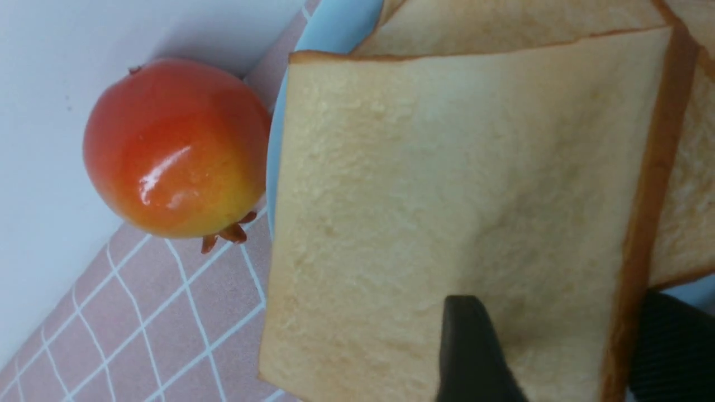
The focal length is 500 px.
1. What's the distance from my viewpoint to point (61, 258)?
31.3 centimeters
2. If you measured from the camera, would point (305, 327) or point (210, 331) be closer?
Point (305, 327)
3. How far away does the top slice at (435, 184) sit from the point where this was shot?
11.6 centimeters
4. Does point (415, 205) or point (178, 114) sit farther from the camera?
Point (178, 114)
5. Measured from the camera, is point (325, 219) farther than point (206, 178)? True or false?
False
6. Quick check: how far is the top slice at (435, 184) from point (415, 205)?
0.7 centimeters
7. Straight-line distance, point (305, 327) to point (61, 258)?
24.4 centimeters
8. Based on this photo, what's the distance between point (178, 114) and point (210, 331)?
11.8 centimeters
